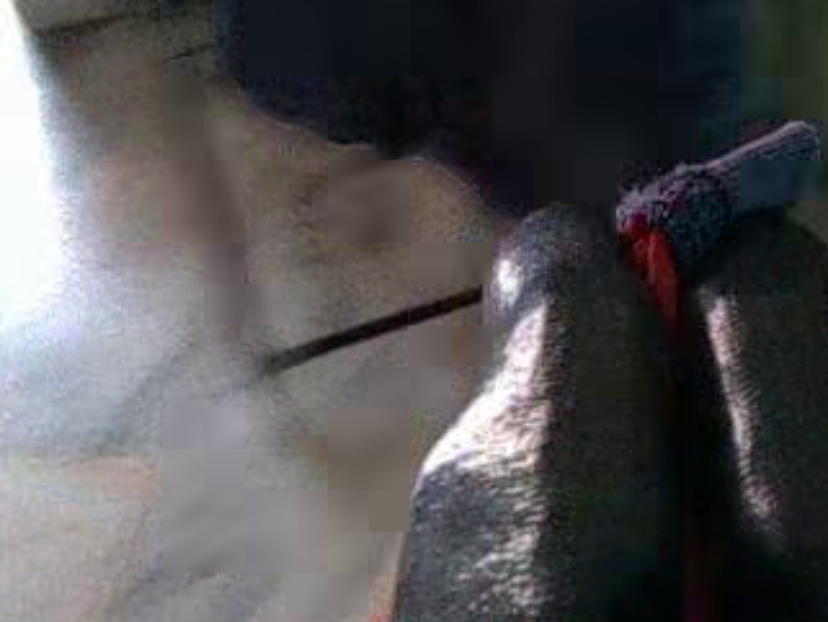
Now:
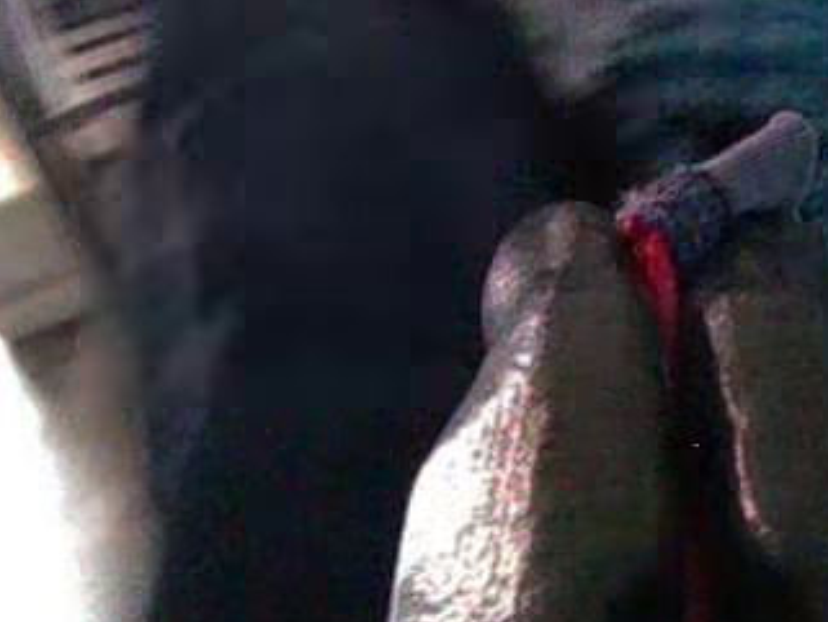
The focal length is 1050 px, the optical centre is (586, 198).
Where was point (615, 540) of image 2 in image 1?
on the gripper
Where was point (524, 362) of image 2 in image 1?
on the gripper
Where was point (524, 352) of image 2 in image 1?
on the gripper
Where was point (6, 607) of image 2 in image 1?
[14, 241]
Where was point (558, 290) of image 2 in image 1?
on the gripper
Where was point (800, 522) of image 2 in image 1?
on the gripper
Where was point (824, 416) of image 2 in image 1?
on the gripper
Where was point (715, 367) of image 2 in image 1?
on the gripper
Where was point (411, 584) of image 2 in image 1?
on the gripper
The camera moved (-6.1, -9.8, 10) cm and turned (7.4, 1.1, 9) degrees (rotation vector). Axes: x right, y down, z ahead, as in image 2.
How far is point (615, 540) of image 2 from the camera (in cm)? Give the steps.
Same point in image 1: it moves with the camera, so can't triangulate
Estimated depth: about 5.7 cm
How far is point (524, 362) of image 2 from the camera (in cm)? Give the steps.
Same point in image 1: it moves with the camera, so can't triangulate
Estimated depth: about 6.7 cm
